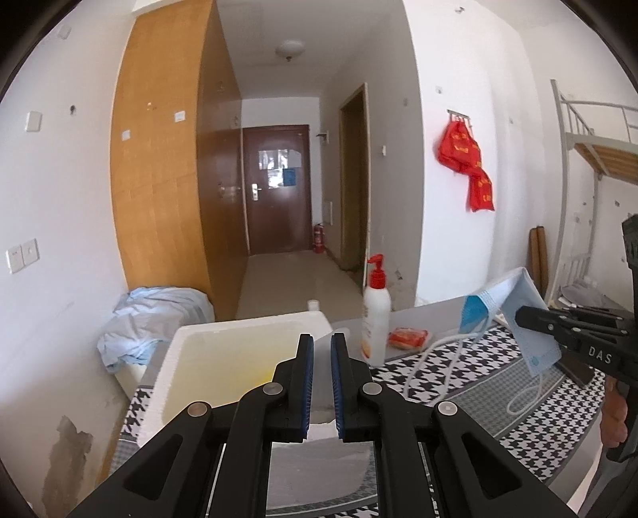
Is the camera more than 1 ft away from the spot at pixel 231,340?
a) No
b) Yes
a
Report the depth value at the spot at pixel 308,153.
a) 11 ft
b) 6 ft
a
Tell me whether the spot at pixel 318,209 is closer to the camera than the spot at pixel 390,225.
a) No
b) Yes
a
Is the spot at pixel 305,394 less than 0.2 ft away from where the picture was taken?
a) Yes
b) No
b
